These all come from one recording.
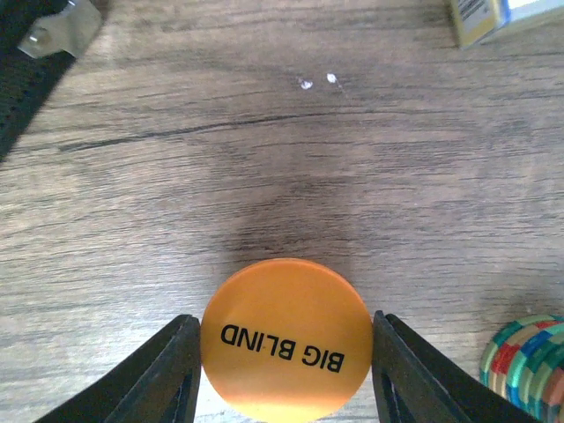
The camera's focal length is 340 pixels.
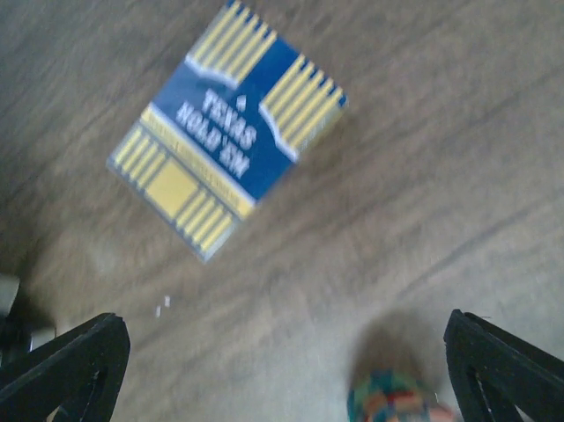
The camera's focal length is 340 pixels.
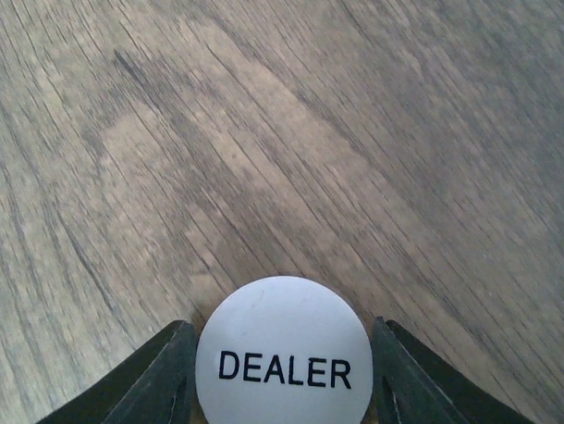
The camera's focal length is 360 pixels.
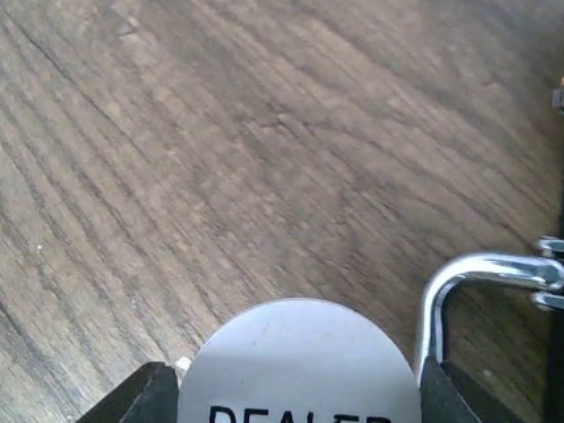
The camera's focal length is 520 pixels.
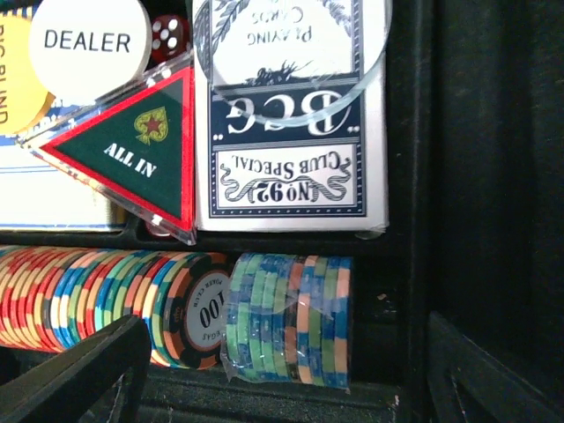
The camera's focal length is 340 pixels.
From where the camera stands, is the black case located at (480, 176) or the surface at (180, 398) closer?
the black case located at (480, 176)
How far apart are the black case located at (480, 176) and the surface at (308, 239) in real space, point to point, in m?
approximately 0.055 m
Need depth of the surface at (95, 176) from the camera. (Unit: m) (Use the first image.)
approximately 0.112 m
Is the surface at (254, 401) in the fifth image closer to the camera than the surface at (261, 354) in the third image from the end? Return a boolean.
false
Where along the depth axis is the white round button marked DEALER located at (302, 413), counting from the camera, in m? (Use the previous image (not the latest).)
approximately 0.089 m
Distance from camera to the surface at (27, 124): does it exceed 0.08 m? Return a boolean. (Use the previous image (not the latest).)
true
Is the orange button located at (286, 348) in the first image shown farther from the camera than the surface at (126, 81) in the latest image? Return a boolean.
false
